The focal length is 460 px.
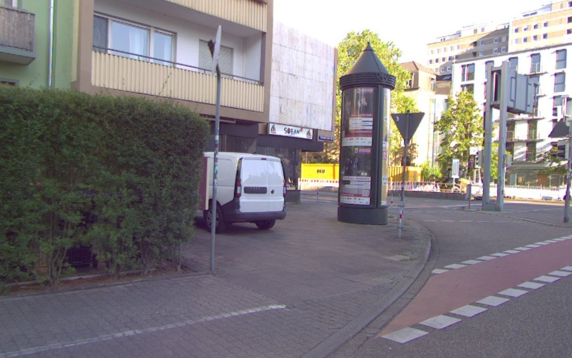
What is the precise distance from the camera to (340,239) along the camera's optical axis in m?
10.5

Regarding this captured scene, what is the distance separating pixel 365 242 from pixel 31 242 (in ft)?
23.3

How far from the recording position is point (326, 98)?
23.8 m

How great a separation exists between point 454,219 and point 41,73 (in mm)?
14851

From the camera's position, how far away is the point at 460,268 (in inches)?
331

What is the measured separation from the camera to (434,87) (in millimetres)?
72812

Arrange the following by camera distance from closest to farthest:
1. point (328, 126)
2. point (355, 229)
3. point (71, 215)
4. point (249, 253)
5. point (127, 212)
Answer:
point (71, 215) → point (127, 212) → point (249, 253) → point (355, 229) → point (328, 126)

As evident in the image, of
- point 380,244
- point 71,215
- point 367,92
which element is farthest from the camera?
point 367,92

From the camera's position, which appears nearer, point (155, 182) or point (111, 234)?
point (111, 234)

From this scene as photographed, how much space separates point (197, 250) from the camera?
8215mm

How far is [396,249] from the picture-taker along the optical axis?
994 cm

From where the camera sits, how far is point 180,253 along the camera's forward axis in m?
6.81

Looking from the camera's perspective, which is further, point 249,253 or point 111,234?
point 249,253

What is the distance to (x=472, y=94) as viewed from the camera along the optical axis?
5946cm

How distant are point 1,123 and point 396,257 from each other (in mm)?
7017

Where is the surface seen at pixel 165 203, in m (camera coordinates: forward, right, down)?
(6.39, -1.70, 0.33)

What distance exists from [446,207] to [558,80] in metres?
46.9

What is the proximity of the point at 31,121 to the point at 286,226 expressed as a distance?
25.7 feet

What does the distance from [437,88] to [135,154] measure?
2834 inches

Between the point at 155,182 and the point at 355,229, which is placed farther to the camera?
the point at 355,229

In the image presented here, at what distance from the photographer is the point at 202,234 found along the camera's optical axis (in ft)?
32.1

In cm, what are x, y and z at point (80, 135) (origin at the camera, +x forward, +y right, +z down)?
(549, -253, -52)

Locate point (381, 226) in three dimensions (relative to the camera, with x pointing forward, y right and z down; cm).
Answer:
(1362, 269, 129)
